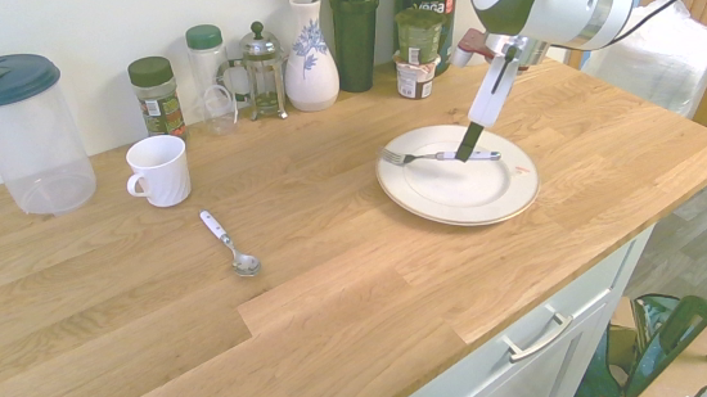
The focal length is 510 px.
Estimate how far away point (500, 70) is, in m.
0.61
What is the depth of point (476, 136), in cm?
74.7
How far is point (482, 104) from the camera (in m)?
0.64
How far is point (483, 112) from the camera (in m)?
0.64
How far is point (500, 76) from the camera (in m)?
0.61
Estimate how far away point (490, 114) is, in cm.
63.8
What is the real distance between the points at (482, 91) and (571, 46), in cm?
11.3
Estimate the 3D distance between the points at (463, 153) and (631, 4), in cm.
31.0
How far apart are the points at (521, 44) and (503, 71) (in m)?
0.06
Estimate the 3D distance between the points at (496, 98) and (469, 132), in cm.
12.4
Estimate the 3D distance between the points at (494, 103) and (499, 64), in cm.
5.3
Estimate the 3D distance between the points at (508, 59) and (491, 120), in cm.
7.7
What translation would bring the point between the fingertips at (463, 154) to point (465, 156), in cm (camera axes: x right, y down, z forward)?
0.2, 0.2, -1.0
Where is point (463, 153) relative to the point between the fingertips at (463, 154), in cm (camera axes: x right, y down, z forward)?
-0.2, -0.2, -1.1
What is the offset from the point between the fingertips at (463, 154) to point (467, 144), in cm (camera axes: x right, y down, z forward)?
0.1, -1.5, -2.3
